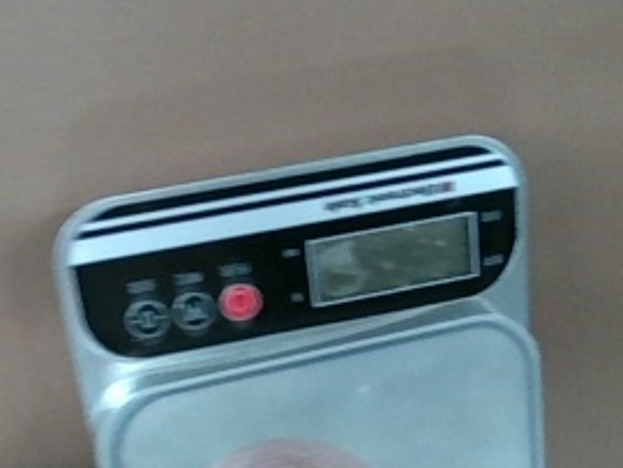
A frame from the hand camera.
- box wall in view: False.
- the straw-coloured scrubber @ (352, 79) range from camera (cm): Not in the image.
